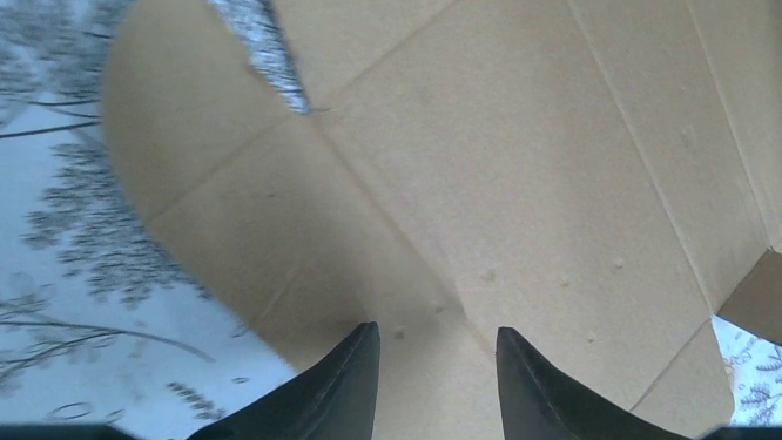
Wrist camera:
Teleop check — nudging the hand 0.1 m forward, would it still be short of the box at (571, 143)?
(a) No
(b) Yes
(a)
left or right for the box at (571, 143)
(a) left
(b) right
(b)
